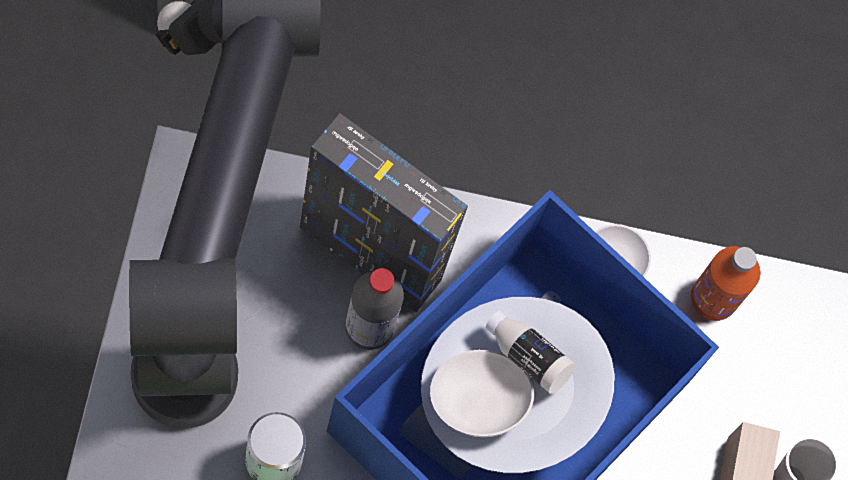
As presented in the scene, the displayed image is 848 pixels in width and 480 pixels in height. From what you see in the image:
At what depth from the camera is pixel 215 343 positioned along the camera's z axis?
2149 millimetres

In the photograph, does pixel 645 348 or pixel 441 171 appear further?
pixel 441 171

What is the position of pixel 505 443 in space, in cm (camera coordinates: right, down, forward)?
(10.4, 25.9, 250.7)

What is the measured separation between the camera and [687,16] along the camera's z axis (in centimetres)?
386.8

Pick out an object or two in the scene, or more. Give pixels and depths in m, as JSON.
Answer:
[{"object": "can", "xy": [275, 447], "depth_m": 2.474}, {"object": "bottle", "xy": [531, 352], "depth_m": 2.492}]

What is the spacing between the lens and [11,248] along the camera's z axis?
355.4 centimetres

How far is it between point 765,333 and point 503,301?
0.391m

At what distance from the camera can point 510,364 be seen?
253.9 centimetres

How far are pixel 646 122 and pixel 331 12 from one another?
64.2 cm

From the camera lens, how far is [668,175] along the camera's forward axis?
3.746 metres

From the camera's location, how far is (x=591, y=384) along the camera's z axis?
2524 millimetres

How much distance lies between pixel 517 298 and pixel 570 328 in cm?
8.2

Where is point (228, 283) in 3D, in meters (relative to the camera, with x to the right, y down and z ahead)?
(-0.213, 0.047, 2.141)

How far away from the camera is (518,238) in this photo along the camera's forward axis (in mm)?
2617

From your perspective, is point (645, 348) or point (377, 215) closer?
point (377, 215)

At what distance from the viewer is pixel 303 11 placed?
2329 millimetres

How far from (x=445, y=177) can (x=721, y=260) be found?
3.783 ft

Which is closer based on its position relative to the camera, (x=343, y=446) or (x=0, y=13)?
(x=343, y=446)
